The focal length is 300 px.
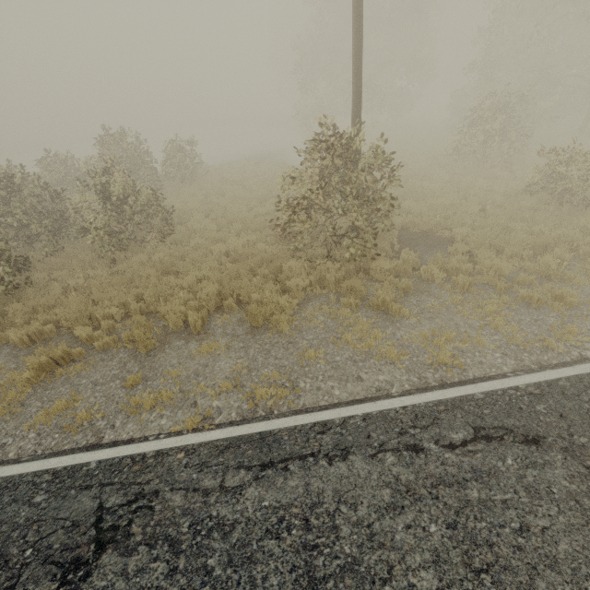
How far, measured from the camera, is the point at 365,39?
27.0 meters

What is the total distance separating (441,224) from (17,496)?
12.0 meters

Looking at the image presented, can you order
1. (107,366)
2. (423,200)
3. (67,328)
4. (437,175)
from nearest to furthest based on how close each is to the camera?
(107,366) < (67,328) < (423,200) < (437,175)

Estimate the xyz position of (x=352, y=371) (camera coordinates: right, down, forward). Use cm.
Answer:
(105, 140, 535)

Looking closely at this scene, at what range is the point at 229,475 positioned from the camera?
390 centimetres

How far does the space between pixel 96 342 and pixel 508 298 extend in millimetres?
9066

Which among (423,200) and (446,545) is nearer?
(446,545)

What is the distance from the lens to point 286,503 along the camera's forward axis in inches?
140

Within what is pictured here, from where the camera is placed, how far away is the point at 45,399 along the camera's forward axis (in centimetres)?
553

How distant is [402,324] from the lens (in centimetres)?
624

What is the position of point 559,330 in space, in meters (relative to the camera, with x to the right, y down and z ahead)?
(5.02, 0.67, 5.61)

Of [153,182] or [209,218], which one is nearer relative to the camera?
[209,218]

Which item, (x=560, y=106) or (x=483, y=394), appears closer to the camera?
(x=483, y=394)

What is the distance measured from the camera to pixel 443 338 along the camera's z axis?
5.58 meters

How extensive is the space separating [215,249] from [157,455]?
22.2 ft

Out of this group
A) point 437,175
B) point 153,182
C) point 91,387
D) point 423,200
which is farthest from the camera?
point 153,182

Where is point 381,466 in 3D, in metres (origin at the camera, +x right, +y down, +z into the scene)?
(1.11, 2.21, 3.79)

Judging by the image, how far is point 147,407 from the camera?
16.5 feet

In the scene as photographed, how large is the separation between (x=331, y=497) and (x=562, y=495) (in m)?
2.60

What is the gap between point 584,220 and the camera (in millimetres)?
8391

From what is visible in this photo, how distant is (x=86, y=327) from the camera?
6727 mm

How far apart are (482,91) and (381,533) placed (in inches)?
1137
